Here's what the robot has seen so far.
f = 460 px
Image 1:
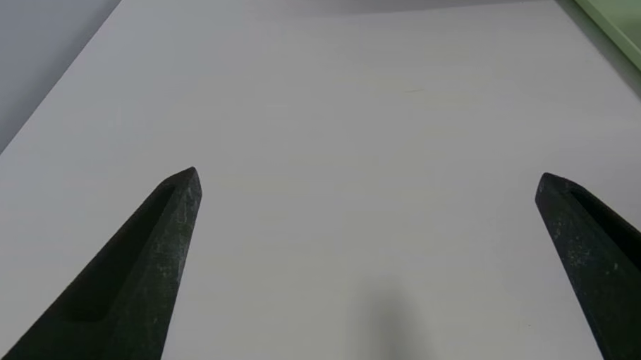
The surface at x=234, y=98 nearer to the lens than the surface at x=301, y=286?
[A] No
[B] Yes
[A]
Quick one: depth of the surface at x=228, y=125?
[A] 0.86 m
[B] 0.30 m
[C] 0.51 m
[B]
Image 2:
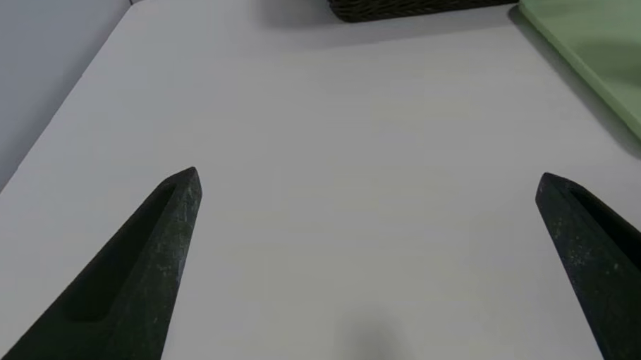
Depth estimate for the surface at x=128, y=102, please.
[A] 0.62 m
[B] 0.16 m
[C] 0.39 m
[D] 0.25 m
[C]
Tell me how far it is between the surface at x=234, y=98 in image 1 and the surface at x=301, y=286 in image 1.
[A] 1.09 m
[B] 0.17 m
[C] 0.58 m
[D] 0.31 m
[B]
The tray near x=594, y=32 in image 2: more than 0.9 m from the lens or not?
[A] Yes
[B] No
[B]
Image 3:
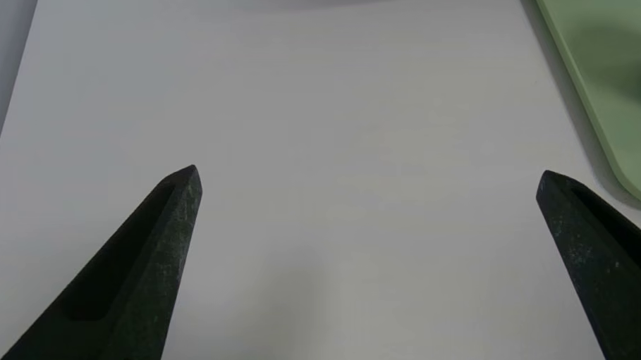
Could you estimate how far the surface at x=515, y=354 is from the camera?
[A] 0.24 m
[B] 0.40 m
[A]
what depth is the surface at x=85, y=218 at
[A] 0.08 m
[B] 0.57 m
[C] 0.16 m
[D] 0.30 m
[D]
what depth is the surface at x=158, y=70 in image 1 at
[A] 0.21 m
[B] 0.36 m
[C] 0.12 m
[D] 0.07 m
[B]
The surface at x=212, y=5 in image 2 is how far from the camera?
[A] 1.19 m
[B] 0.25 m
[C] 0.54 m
[C]
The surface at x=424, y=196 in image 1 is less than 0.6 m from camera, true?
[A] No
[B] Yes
[B]
